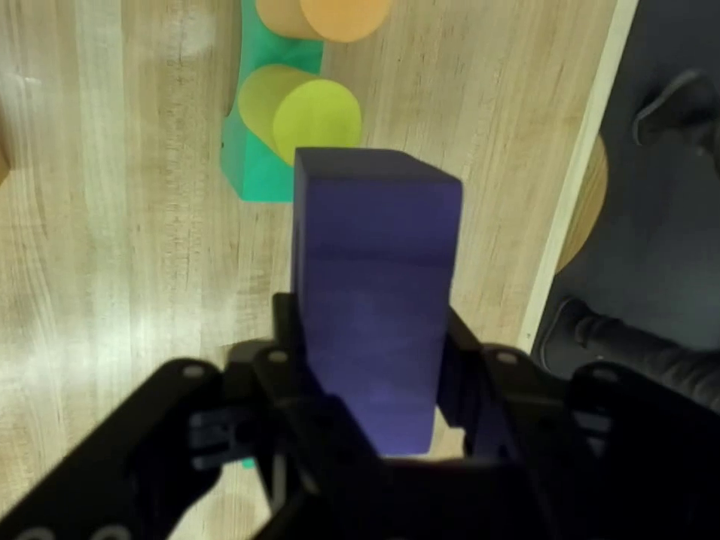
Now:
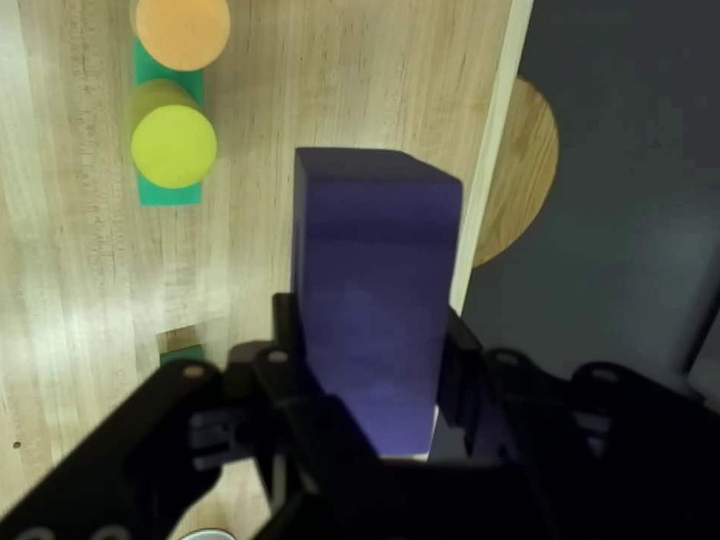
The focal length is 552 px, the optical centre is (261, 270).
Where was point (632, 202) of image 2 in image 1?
[658, 242]
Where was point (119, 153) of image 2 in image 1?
[205, 149]
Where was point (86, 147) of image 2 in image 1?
[173, 141]
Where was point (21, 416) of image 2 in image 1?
[74, 428]
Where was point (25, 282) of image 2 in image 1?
[95, 283]
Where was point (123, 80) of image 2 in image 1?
[218, 73]
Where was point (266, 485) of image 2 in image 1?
on the gripper
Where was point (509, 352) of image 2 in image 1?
on the gripper
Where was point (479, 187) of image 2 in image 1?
[564, 205]
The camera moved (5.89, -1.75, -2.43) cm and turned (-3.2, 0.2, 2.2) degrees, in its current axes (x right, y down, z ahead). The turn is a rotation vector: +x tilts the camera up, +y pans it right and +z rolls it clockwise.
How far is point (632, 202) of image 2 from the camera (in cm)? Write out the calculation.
Same point in image 1: (658, 242)
Lens distortion: small
Corrected for the turn = (658, 242) rotated by (3.2, -0.2, -2.2) degrees = (655, 196)
Shift in x = 655 - 632 = 23 px
Pixels from centre = 655 - 261 = 394 px
Depth = (focal length · move right - pixels from centre · move ahead) / shift = (552 · 5.89 - 394 · (-2.43)) / 23 = (3251.28 - (-957.42)) / 23 = 4208.7 / 23 = 183.0 cm
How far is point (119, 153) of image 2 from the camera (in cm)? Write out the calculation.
Same point in image 1: (205, 149)
Lens distortion: small
Corrected for the turn = (205, 149) rotated by (3.2, -0.2, -2.2) degrees = (197, 119)
Shift in x = 197 - 119 = 78 px
Pixels from centre = 197 - 261 = -64 px
Depth = (focal length · move right - pixels from centre · move ahead) / shift = (552 · 5.89 - (-64) · (-2.43)) / 78 = (3251.28 - 155.52) / 78 = 3095.76 / 78 = 39.7 cm
